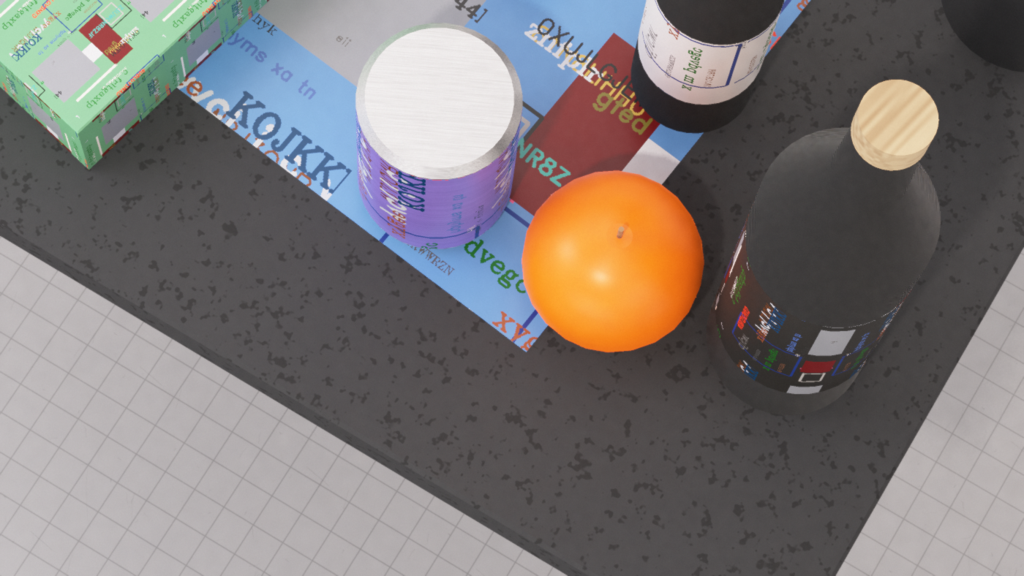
depth from camera for the can at pixel (437, 134)
(1) 1.22 m
(2) 0.18 m
(3) 0.34 m
(4) 0.64 m

1

Pixel (353, 268) and the bottle at pixel (828, 255): which of them is farther from the lens?
(1) pixel (353, 268)
(2) the bottle at pixel (828, 255)

1

The can at pixel (437, 134) from the bottle at pixel (828, 255), distance?
(1) 0.11 m
(2) 0.20 m

2

